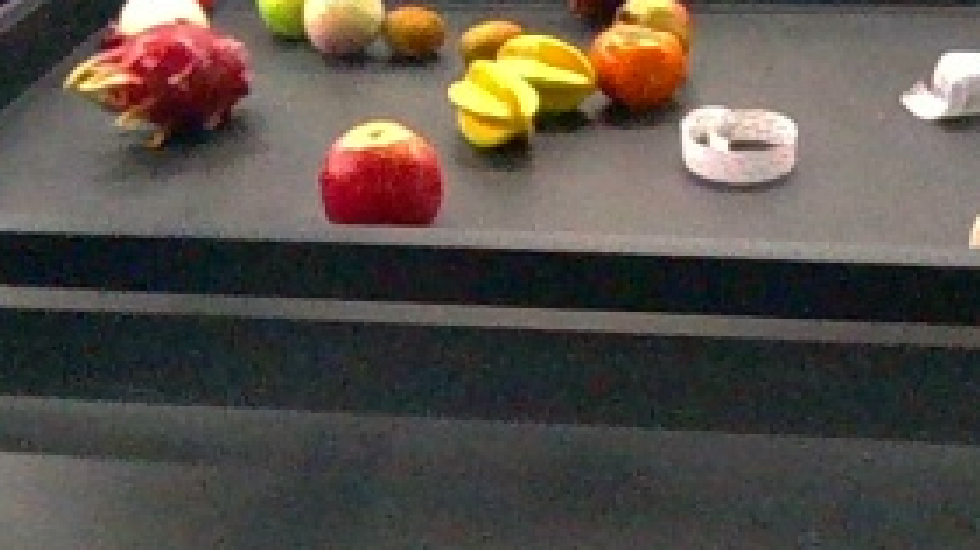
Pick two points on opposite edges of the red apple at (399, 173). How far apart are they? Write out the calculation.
Real span ~ 8.8 cm
Edge pixels: (323, 173), (442, 173)
Apparent span = 442 - 323 = 119 px
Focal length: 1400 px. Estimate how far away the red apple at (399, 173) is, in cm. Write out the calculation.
Depth = focal length * real span / apparent span = 1400 * 8.8 / 119 = 103.5 cm
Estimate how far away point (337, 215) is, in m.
1.044
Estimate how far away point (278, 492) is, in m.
0.801
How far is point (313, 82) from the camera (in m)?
1.344
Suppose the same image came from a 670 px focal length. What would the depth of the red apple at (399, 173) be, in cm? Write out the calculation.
Depth = focal length * real span / apparent span = 670 * 8.8 / 119 = 49.5 cm
